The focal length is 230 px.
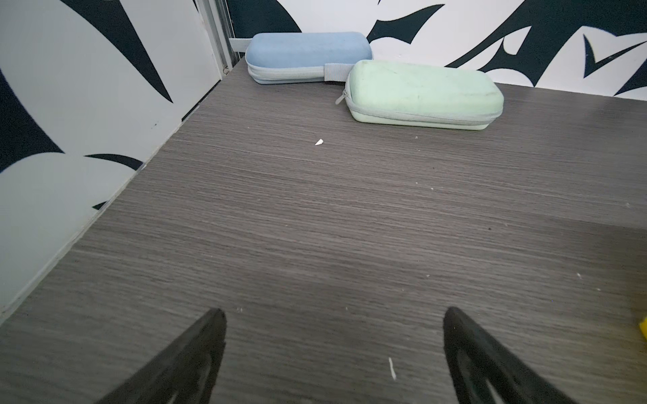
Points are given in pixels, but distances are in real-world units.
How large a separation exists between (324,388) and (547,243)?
8.00 inches

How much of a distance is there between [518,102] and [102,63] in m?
0.532

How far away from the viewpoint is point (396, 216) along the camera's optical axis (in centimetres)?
19.6

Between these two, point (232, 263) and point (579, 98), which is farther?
point (579, 98)

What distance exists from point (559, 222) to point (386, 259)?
0.163 m

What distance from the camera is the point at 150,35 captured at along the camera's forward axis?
28.6cm

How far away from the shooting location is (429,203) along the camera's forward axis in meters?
0.206

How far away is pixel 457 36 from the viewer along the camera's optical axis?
369 millimetres

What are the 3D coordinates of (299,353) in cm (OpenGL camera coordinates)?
(-1.5, -8.6, -13.5)

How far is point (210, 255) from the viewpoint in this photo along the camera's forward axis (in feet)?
0.565

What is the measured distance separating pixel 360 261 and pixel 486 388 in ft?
0.324

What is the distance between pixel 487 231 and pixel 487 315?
0.068 m

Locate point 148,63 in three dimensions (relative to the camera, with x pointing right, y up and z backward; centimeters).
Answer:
(-22.3, 16.1, -28.7)

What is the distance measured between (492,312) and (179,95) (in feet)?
1.426

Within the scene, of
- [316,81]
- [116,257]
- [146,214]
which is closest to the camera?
[116,257]

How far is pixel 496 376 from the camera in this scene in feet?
0.216

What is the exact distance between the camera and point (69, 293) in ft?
0.511

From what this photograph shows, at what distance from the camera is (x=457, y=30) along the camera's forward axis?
1.191 feet

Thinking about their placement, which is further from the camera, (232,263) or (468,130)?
(468,130)

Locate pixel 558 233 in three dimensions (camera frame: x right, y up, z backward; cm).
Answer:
(20.0, -2.7, -19.2)

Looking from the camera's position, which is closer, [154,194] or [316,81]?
[154,194]

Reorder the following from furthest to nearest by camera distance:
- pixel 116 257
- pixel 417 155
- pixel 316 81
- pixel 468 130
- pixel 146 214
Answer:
pixel 316 81
pixel 468 130
pixel 417 155
pixel 146 214
pixel 116 257

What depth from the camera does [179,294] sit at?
0.154 metres
